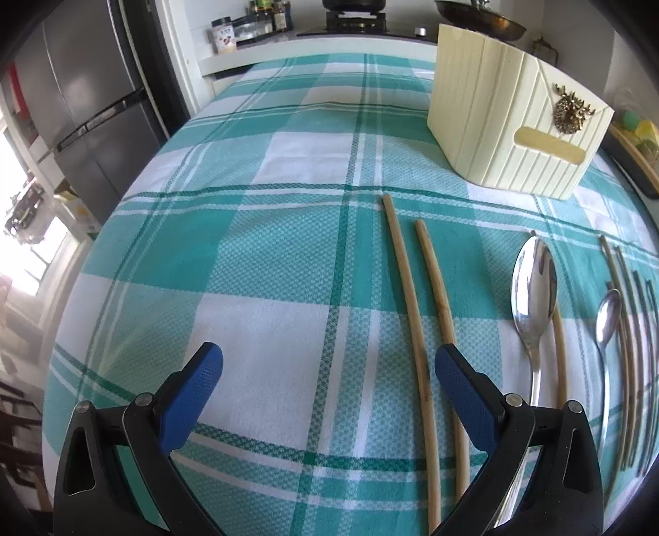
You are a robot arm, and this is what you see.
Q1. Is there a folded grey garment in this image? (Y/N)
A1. N

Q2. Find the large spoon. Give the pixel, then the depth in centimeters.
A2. 533,289, 11 centimetres

